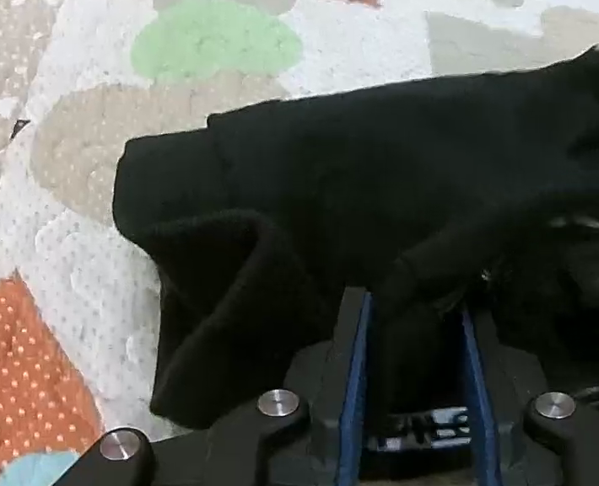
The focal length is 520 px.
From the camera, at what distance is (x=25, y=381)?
6.18 inches

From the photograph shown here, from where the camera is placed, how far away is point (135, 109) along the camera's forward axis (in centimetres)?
23.7

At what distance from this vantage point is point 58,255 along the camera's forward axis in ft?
0.627

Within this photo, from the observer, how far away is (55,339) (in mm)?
170

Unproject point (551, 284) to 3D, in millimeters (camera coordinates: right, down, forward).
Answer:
(70, 13, 135)

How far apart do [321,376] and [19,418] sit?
0.387 ft

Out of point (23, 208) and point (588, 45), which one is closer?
point (23, 208)

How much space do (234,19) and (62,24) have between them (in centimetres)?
10.4

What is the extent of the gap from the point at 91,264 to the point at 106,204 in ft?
0.093

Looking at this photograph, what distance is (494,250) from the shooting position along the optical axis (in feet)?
0.425

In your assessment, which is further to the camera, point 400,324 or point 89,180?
point 89,180

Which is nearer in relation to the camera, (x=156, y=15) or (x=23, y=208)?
(x=23, y=208)

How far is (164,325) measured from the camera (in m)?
0.178

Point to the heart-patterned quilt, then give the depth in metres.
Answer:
(216, 40), 0.271 metres

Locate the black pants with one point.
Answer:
(418, 174)

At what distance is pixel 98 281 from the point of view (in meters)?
0.187

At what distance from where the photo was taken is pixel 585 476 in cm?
6.0

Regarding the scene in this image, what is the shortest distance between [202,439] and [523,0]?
15.08 inches

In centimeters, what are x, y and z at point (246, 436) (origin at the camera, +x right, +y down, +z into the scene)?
(-0.9, 3.0, 7.8)
